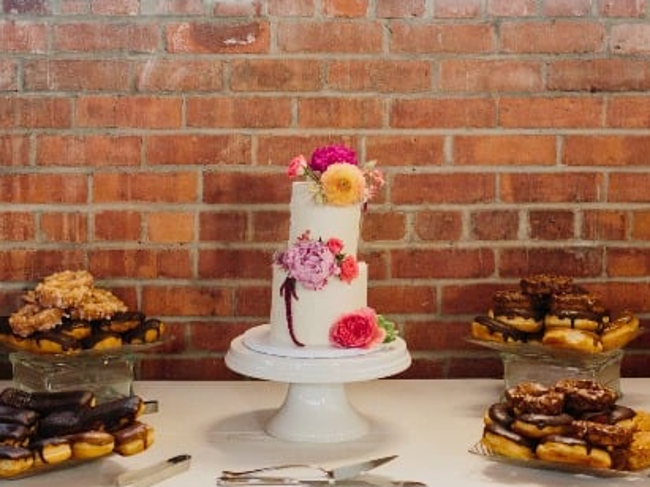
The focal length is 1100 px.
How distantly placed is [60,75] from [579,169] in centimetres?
121

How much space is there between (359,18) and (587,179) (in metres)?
0.65

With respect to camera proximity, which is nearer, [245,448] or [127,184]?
[245,448]

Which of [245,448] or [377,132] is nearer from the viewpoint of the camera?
[245,448]

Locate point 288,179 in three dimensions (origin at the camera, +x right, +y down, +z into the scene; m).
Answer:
(-0.08, -0.15, 2.54)

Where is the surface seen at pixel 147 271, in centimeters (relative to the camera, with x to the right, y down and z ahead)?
(-41, 6, 254)

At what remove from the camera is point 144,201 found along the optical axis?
2518 mm

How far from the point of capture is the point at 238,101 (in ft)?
8.18

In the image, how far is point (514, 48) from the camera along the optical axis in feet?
8.20

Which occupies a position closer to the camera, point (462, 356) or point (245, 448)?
point (245, 448)

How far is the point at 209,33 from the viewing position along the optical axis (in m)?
2.47

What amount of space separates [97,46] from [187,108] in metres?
0.25

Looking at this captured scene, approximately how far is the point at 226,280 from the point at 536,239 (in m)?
0.73

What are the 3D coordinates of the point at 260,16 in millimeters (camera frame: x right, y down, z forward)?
(-147, -515, 2467)

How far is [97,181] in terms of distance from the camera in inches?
98.5

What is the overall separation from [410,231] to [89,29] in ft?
2.85

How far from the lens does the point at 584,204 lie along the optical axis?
2.56 metres

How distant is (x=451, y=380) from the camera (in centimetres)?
257

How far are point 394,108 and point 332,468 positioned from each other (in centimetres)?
92

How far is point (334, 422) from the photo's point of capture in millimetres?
2107

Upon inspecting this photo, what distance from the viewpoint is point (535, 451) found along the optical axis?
188 centimetres
